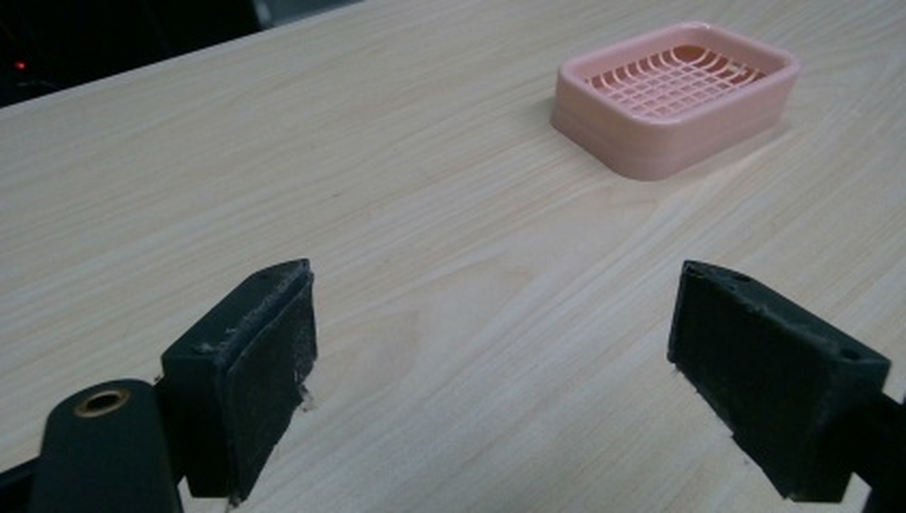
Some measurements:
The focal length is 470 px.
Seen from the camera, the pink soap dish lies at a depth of twenty-eight centimetres.
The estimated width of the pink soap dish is thirteen centimetres.
